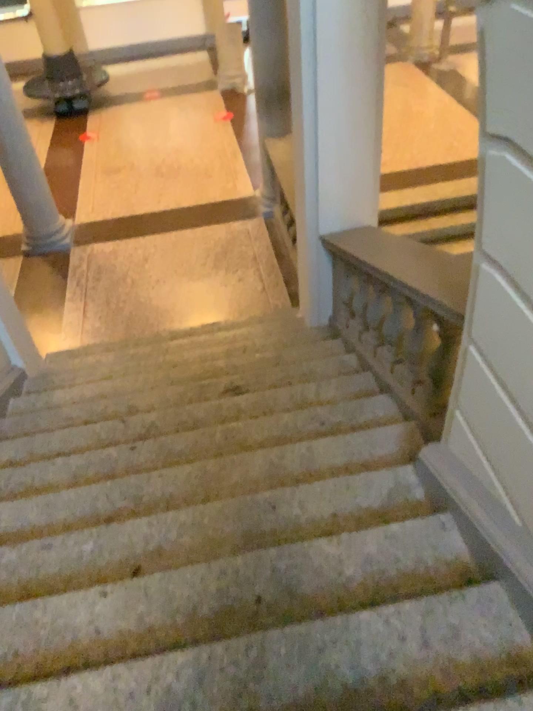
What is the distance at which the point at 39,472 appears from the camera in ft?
9.89

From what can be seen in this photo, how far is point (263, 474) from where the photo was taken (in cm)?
267

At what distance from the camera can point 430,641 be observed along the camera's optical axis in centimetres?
162

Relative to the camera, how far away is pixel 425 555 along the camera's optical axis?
1976 mm

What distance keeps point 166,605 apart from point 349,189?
2703 mm

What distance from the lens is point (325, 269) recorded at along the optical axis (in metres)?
4.17

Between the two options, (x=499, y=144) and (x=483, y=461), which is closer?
(x=499, y=144)

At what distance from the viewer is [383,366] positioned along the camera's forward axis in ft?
11.5

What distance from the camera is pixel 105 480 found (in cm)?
281

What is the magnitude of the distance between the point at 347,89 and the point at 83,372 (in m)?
2.78

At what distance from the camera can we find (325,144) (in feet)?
11.5

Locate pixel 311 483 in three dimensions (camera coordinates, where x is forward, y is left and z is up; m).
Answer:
(2.53, -0.20, -0.58)

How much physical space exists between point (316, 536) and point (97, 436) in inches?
64.7

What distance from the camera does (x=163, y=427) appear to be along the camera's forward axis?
131 inches

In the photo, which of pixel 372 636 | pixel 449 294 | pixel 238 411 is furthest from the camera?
pixel 238 411

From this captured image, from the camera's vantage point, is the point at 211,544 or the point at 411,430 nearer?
the point at 211,544

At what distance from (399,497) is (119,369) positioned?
2.76 meters

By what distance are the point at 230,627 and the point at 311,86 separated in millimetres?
2786

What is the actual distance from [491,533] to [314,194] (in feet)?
8.28

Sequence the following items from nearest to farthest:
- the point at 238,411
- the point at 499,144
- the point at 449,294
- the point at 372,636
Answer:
1. the point at 499,144
2. the point at 372,636
3. the point at 449,294
4. the point at 238,411

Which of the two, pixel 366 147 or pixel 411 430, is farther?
pixel 366 147

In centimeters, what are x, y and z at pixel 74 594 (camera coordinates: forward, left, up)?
(202, 65, -85)

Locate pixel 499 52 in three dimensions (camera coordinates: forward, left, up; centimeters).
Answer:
(135, -54, 68)
